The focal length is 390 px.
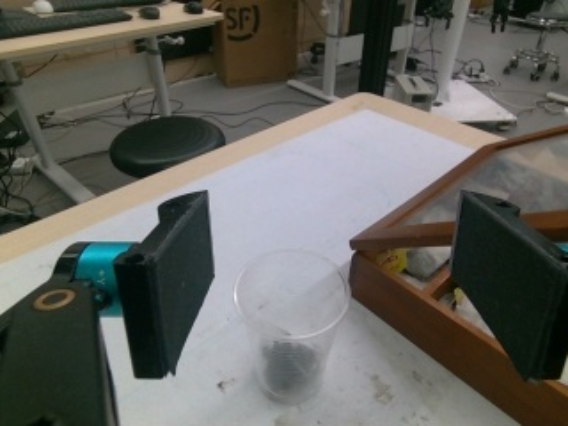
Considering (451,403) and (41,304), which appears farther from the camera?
(451,403)

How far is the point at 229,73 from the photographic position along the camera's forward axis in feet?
8.315

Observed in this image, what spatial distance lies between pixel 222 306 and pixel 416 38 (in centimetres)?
359.0

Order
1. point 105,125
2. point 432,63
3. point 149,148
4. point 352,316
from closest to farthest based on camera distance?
point 352,316 < point 149,148 < point 105,125 < point 432,63

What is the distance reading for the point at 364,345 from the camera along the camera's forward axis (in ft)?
1.009

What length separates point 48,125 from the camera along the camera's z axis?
2130 millimetres

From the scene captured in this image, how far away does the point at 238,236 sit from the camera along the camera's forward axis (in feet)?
1.353

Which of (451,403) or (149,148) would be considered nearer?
(451,403)

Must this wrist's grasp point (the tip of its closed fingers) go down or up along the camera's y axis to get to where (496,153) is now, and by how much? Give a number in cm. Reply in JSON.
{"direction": "up", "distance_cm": 7.7}

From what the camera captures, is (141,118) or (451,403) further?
(141,118)

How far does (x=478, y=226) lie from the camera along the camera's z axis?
91 millimetres

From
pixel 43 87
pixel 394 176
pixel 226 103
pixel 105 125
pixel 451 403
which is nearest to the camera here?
pixel 451 403

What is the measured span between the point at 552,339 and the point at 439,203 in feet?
0.958

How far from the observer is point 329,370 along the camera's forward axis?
291 mm

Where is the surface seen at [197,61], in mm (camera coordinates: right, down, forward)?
(-580, -1028, 2625)

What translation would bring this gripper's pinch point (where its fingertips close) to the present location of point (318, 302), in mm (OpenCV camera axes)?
(10, 53, 146)

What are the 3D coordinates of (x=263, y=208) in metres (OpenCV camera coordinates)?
(-0.023, -0.005, 0.452)

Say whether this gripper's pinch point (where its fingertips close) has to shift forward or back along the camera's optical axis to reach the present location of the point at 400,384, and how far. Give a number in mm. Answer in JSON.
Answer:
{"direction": "forward", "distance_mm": 167}

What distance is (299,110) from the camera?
2309 mm

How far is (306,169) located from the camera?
0.521 metres

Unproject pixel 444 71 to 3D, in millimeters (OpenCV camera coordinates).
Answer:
(945, -830, 2220)

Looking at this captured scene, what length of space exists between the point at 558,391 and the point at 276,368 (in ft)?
0.565

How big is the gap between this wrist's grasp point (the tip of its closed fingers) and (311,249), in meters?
0.286

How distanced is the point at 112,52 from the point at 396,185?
83.69 inches

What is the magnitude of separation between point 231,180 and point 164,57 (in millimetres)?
2299

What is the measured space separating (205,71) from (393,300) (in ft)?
8.836

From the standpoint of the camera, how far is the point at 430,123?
2.111 feet
